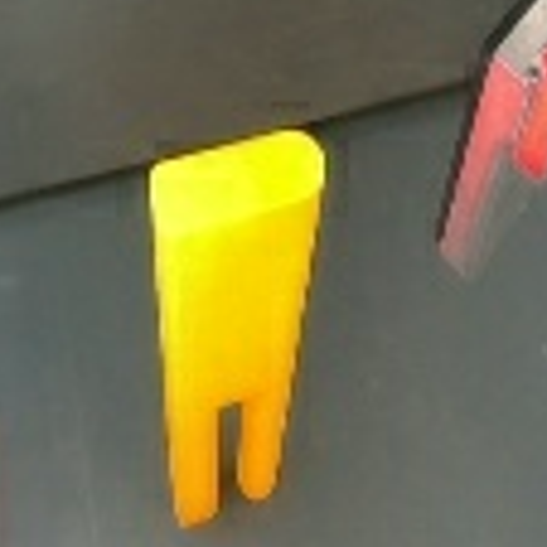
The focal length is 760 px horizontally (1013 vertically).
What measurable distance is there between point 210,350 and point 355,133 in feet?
0.625

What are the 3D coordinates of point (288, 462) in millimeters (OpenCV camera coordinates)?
(5, 55, 301)

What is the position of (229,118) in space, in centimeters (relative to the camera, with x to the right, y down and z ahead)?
(-2.0, -5.4, 34.9)

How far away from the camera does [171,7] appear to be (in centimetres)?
33.0

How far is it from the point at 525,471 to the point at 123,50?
21.4cm

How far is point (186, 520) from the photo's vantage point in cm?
28.3

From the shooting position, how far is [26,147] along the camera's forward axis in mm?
327

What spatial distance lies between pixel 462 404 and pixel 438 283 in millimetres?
43

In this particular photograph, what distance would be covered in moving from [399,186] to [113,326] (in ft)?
0.462

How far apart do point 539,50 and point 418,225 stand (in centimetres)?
26.1

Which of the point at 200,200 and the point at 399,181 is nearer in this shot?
the point at 200,200

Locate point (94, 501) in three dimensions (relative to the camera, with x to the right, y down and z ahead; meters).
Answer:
(-0.067, 0.064, 0.289)

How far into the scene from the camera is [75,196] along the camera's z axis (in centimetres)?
34.2

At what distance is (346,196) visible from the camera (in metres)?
0.354

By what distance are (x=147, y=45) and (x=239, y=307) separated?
0.171m

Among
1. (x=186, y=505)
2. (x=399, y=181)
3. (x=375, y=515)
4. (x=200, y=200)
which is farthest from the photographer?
(x=399, y=181)

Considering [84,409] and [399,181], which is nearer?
[84,409]

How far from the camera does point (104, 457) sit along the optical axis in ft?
0.971

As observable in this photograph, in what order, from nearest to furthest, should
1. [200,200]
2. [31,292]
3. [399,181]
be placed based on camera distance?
[200,200] → [31,292] → [399,181]

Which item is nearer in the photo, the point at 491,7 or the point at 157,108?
the point at 157,108

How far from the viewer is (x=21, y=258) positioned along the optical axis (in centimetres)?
32.8

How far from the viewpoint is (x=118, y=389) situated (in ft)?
1.009

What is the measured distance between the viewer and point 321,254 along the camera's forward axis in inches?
13.41
